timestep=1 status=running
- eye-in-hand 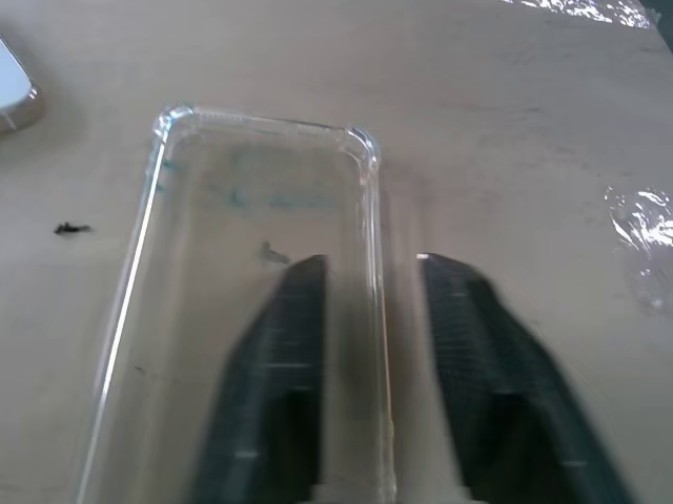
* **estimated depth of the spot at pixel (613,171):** 145 millimeters
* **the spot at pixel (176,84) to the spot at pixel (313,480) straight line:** 115 millimeters
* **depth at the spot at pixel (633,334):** 116 millimeters
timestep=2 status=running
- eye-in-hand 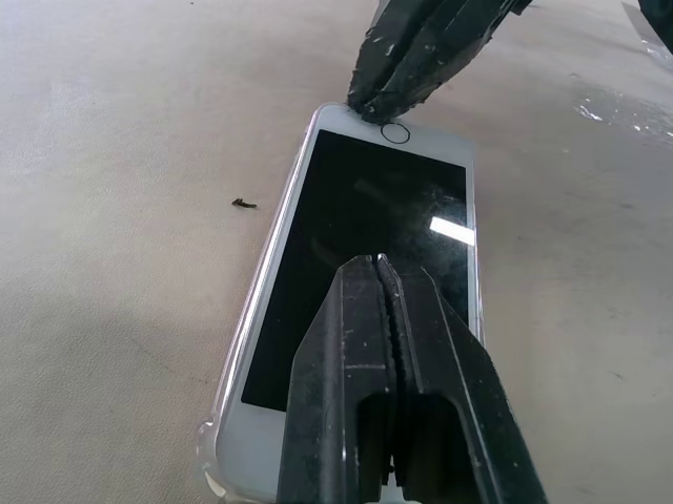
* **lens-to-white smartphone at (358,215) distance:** 123 millimeters
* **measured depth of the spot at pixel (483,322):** 114 millimeters
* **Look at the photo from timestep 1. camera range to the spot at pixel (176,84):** 125 millimeters
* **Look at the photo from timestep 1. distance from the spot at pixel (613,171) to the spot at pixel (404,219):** 85 millimeters
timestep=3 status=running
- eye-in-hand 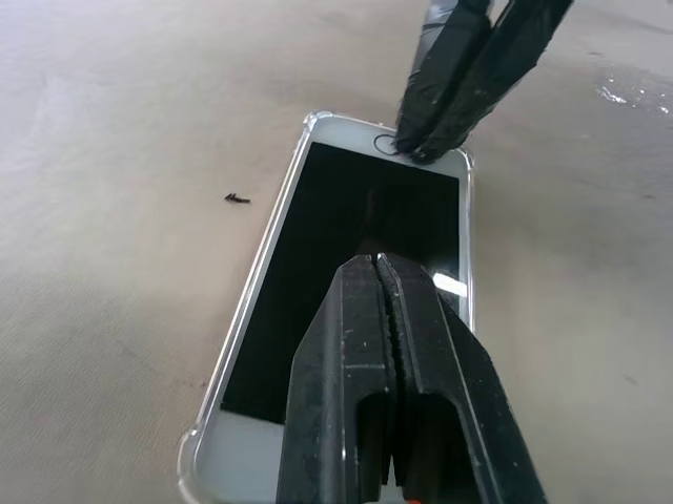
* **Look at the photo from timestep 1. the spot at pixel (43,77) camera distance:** 117 millimeters
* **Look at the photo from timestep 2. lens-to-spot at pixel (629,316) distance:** 128 millimeters
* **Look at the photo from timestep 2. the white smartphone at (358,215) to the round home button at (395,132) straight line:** 40 millimeters
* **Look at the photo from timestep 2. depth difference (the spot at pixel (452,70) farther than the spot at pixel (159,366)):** 34 millimeters
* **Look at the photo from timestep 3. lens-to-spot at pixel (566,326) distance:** 114 millimeters
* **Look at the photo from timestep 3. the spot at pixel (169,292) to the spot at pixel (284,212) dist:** 40 millimeters
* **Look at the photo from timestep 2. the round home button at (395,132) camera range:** 144 millimeters
